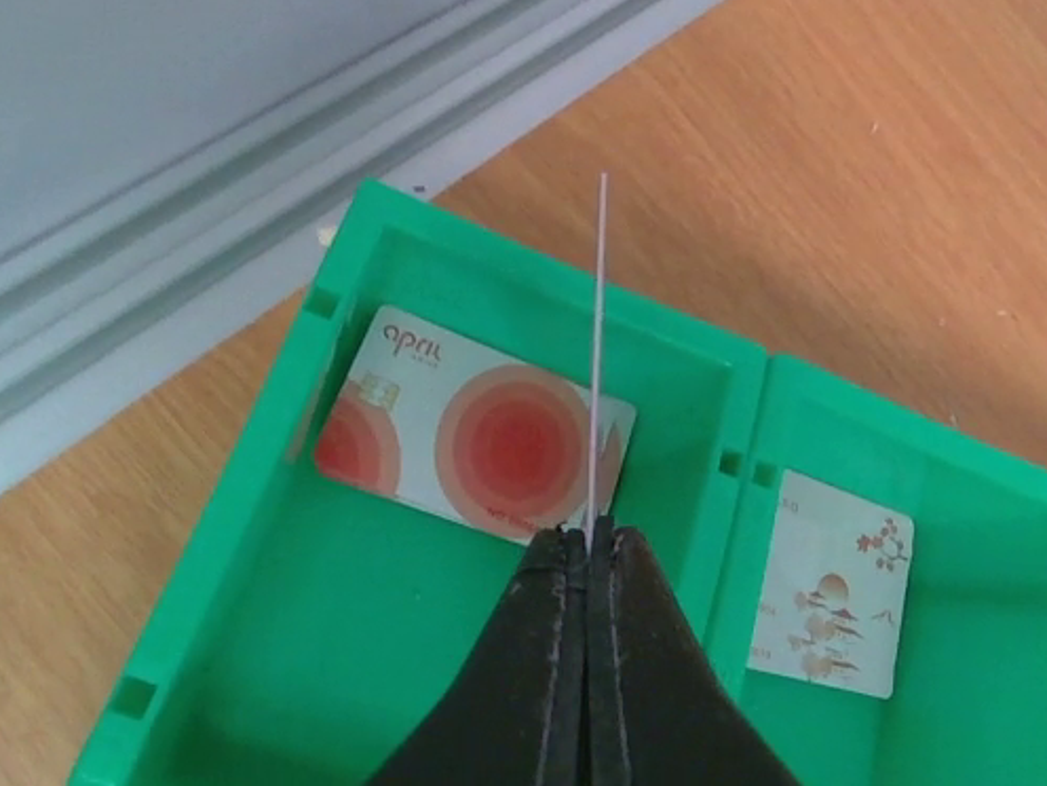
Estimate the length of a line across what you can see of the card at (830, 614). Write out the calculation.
Physical size ~ 6.6 cm
Opposite edges: (818, 683), (853, 494)
Size in the image = sqrt((853 - 818)**2 + (683 - 494)**2) = 192 px
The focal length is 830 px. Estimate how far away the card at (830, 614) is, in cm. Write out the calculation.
Depth = focal length * physical size / size in the image = 830 * 6.6 / 192 = 28.5 cm
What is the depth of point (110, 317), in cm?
27.1
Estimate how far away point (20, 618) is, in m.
0.223
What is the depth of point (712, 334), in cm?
22.7
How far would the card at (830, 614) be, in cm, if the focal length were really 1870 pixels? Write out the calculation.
Depth = focal length * physical size / size in the image = 1870 * 6.6 / 192 = 64.3 cm
